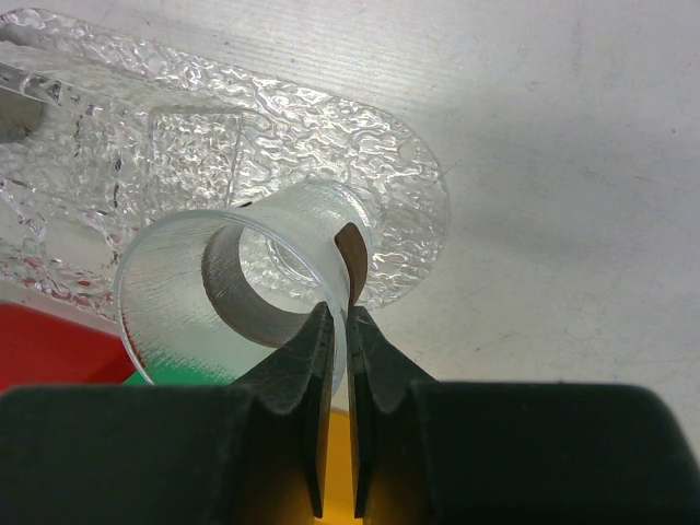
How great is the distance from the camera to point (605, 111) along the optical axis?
0.200m

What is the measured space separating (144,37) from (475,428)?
26.4 cm

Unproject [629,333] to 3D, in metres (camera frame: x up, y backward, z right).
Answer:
(-0.039, -0.230, 0.152)

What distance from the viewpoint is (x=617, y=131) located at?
0.201 meters

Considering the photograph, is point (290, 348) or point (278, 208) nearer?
point (290, 348)

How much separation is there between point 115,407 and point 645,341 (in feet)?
0.879

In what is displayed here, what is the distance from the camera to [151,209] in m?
0.258

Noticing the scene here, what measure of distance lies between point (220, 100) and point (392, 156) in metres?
0.097

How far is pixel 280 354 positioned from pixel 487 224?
16.1 cm

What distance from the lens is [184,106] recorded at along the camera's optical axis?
0.235 meters

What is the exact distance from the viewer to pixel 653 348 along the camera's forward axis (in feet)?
0.754

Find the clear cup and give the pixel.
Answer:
[175, 284]

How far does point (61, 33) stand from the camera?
235 millimetres

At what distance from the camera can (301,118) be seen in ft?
0.741

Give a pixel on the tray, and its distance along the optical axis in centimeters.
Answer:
(131, 131), 16.0 centimeters

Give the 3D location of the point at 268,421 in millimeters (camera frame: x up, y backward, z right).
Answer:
(-16, -42, -8)

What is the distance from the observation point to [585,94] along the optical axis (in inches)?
7.83

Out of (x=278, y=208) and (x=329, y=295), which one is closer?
(x=329, y=295)

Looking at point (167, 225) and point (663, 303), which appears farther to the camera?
point (663, 303)
